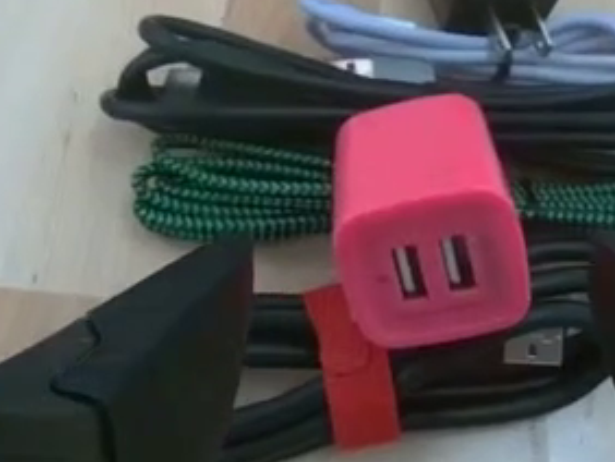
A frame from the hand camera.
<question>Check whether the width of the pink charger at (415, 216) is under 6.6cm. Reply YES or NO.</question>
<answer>YES.</answer>
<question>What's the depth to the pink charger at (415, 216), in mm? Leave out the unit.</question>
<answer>122</answer>
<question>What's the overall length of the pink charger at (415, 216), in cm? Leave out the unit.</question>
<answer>4.9</answer>
